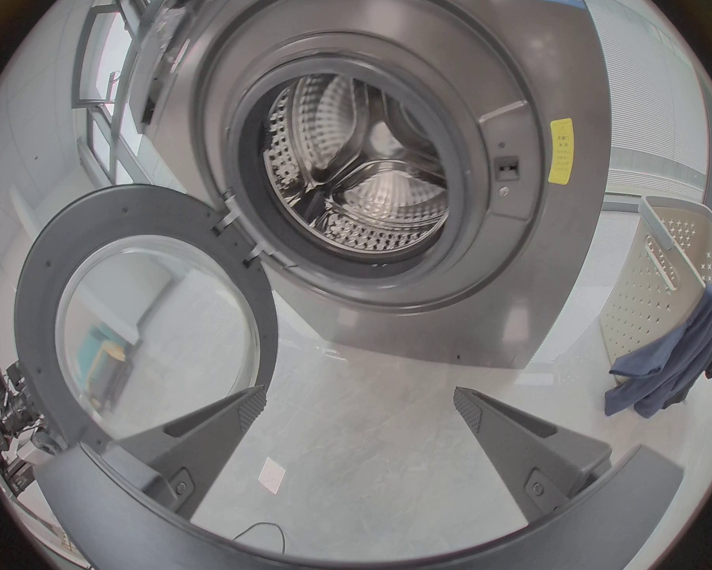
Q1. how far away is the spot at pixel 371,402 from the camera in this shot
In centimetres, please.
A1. About 48.7 centimeters

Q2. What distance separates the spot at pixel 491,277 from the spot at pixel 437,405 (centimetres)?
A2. About 35.2 centimeters

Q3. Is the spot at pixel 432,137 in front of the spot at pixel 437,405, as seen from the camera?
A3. Yes

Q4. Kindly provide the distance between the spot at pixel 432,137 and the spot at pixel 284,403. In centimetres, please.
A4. About 73.1 centimeters

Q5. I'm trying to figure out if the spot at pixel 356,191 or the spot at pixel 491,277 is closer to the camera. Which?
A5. The spot at pixel 491,277

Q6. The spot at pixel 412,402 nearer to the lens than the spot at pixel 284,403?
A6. Yes

